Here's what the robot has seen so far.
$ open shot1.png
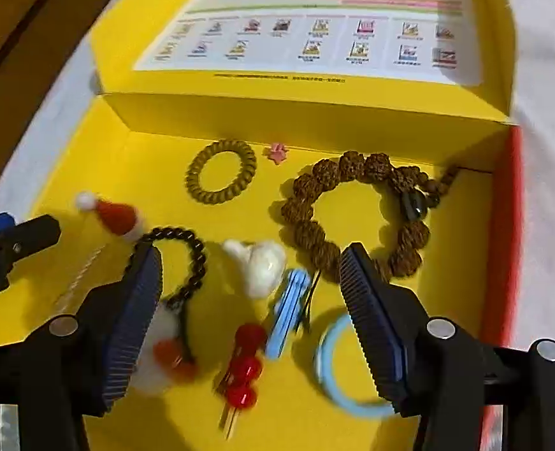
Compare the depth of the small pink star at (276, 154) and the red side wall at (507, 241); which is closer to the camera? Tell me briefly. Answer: I'd say the red side wall.
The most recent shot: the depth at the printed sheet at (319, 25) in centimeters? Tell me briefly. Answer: Roughly 28.3 centimetres from the viewpoint.
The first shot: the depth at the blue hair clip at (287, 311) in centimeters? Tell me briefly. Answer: Approximately 23.0 centimetres.
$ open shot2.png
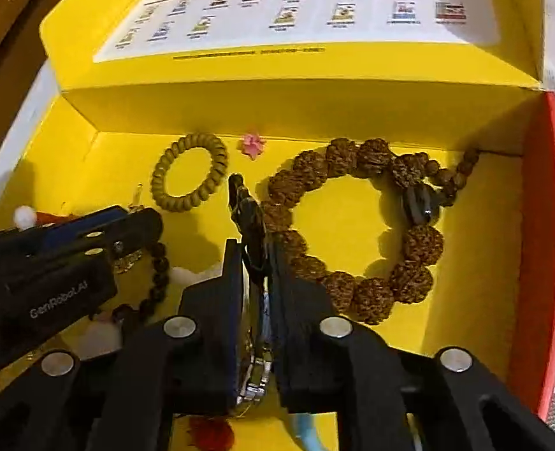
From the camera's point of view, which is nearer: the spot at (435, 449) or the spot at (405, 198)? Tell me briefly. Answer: The closer one is the spot at (435, 449).
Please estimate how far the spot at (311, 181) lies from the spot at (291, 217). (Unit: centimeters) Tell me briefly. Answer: Around 2.1 centimetres.
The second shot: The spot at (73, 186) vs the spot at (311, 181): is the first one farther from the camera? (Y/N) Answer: Y
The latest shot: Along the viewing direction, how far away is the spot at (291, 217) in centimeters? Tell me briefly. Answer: Roughly 20.2 centimetres from the viewpoint.
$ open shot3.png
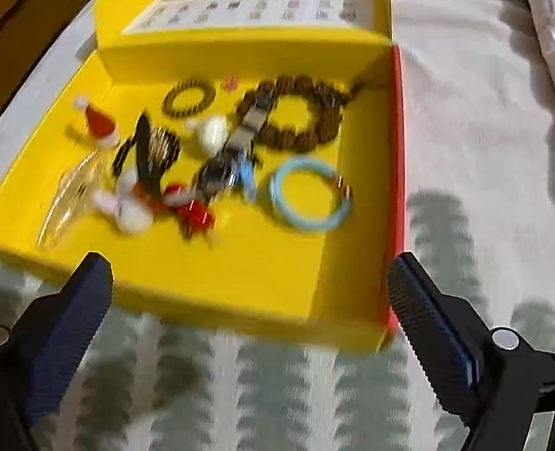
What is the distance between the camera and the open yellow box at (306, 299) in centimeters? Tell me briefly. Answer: I'd estimate 26.3 centimetres.
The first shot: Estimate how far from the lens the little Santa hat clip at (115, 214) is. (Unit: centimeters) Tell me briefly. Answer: Somewhere near 27.1 centimetres.
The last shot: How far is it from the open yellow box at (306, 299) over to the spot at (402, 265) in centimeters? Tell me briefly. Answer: Roughly 15.9 centimetres in a straight line.
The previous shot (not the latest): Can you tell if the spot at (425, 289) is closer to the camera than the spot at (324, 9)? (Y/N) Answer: Y
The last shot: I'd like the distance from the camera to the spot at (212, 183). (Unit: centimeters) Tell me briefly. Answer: The depth is 30.1 centimetres.
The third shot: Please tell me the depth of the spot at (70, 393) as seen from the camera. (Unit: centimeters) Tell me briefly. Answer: The depth is 26.3 centimetres.
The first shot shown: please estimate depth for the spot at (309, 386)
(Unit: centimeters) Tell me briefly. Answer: Maybe 21.9 centimetres.
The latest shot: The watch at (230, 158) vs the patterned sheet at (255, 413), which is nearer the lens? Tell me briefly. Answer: Looks like the patterned sheet.
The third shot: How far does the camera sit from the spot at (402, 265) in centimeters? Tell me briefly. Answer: Depth: 10.9 centimetres.
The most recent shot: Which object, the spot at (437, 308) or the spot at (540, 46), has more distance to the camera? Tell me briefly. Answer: My answer is the spot at (540, 46).
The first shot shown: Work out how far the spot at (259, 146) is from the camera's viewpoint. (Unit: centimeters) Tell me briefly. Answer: About 29.9 centimetres.
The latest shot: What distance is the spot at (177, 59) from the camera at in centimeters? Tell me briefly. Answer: The camera is 37.6 centimetres from the spot at (177, 59).
